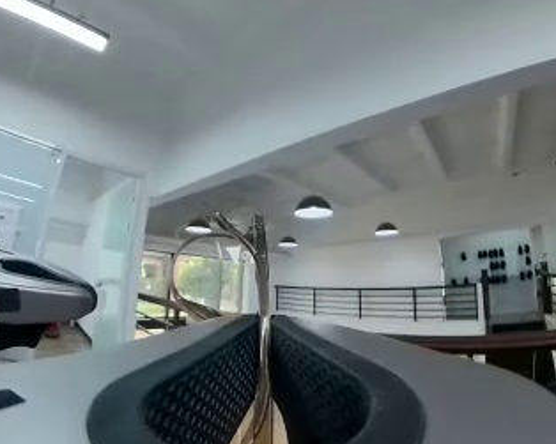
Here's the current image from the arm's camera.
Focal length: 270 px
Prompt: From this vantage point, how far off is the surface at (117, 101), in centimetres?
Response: The surface at (117, 101) sits about 282.8 cm away.

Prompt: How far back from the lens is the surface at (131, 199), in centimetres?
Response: Roughly 300.6 cm.

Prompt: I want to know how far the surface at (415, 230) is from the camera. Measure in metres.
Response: Maybe 6.423 m.

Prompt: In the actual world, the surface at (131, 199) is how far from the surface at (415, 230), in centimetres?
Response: ~626.3 cm

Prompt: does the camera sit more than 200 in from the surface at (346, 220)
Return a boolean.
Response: True

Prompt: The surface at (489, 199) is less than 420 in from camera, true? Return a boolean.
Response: True

